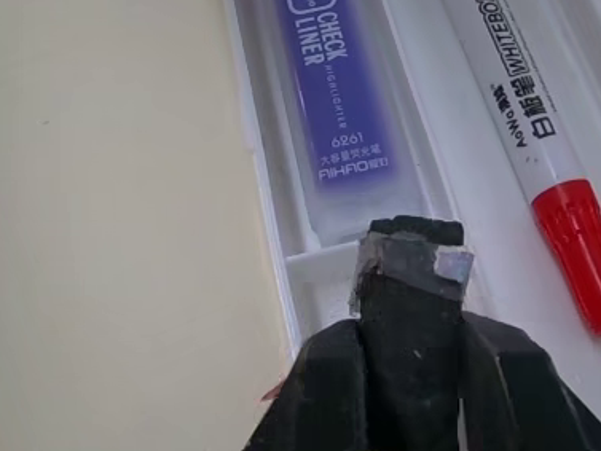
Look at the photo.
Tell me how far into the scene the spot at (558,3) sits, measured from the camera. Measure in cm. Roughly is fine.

16 cm.

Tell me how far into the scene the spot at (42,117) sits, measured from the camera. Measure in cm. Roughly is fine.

18 cm.

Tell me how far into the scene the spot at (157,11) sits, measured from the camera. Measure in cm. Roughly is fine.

19 cm.

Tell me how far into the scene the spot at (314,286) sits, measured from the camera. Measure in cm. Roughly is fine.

15 cm.

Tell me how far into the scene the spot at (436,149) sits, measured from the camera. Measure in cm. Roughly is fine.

15 cm.

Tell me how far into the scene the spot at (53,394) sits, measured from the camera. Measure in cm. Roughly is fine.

15 cm.

